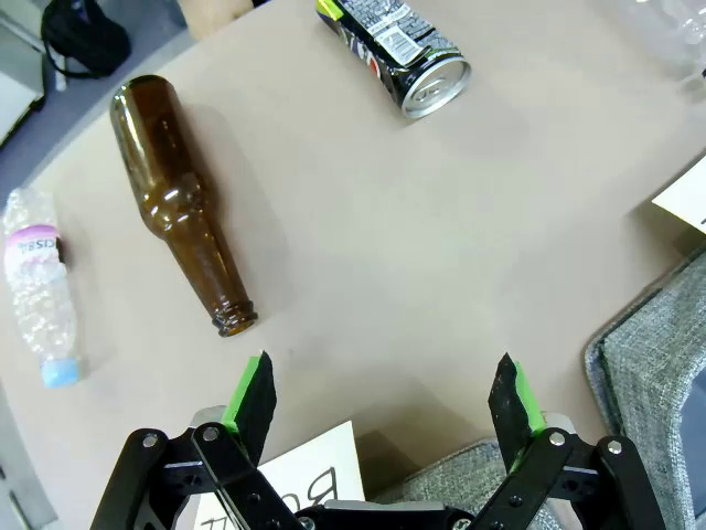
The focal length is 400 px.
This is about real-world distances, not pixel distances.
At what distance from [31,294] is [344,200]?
26.7cm

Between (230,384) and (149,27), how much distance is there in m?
1.73

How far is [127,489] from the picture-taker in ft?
0.23

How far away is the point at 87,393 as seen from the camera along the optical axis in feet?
0.90

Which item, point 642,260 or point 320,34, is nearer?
point 642,260

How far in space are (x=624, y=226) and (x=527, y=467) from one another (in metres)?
0.21

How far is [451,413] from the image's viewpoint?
230mm

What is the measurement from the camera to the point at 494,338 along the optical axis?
230 mm

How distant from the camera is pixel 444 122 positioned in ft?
0.81

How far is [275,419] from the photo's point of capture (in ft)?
0.81

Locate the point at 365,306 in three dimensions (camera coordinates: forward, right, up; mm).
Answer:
(244, 8, -22)

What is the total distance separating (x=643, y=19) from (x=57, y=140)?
1923mm

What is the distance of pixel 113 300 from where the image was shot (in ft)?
0.91

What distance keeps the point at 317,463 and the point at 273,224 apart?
0.497 ft

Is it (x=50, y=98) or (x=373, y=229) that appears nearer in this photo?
(x=373, y=229)

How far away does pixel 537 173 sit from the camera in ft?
0.76

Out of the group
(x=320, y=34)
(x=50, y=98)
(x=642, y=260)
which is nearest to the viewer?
(x=642, y=260)

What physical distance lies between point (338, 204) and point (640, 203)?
206mm

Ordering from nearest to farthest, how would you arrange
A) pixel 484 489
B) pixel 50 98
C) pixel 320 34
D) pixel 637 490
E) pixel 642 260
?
pixel 637 490 < pixel 484 489 < pixel 642 260 < pixel 320 34 < pixel 50 98

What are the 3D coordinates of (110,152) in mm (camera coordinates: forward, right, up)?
(290, -208, 101)

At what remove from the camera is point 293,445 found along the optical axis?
24.3cm

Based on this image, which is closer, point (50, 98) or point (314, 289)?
point (314, 289)

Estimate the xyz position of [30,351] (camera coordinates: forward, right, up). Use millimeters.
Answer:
(291, -312, -78)
